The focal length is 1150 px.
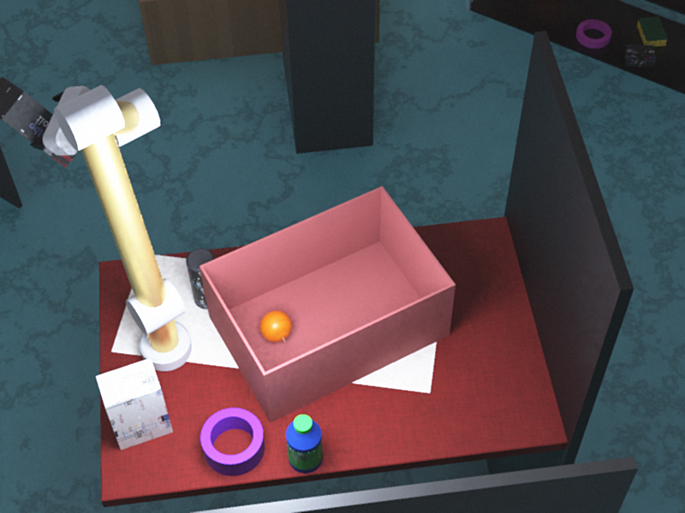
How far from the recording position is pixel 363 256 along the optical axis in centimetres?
228.7

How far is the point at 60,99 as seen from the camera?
2.016 m

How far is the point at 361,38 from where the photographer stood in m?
3.154

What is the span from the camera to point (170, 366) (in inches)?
83.67

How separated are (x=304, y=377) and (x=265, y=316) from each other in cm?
17.9

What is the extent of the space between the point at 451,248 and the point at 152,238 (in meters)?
1.279

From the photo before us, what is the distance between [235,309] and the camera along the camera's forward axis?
221.6cm

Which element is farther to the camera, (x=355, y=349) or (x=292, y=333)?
(x=292, y=333)

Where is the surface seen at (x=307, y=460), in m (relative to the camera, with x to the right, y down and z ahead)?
(-0.060, 0.351, 1.974)

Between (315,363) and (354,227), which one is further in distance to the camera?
(354,227)

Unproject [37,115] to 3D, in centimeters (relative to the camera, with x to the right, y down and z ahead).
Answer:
(-53.7, -24.8, 202.2)

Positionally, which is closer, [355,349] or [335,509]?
[335,509]

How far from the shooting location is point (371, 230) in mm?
2262

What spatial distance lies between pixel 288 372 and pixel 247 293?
28.2cm

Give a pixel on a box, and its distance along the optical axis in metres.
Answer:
(134, 403), 1.944 metres

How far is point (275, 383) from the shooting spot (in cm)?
197.7

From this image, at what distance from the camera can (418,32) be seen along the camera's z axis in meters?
3.815

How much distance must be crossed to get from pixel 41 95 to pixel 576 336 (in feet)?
7.574
